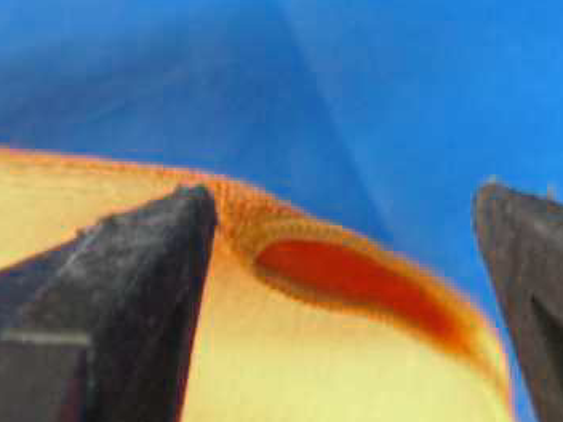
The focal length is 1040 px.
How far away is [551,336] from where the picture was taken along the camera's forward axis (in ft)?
0.43

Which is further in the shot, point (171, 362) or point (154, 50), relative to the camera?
point (154, 50)

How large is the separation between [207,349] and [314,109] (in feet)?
0.27

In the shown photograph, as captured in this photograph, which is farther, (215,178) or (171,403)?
(215,178)

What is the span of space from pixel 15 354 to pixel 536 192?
236mm

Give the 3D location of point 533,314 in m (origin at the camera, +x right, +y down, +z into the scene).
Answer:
(0.032, 0.013, 0.132)

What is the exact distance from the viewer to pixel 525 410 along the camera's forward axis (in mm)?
286

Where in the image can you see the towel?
(339, 277)

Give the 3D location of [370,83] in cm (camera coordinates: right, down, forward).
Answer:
(2.7, -3.8, 31.1)

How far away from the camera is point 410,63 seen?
1.024ft

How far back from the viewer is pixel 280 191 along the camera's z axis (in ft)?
0.99

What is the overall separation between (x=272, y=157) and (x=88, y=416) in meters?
0.22

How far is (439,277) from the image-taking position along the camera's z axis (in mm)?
293

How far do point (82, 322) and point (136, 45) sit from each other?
228 mm

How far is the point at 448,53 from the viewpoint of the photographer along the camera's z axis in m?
0.31

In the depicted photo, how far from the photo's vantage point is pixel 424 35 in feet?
1.03

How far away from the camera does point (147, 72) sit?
30.8 centimetres
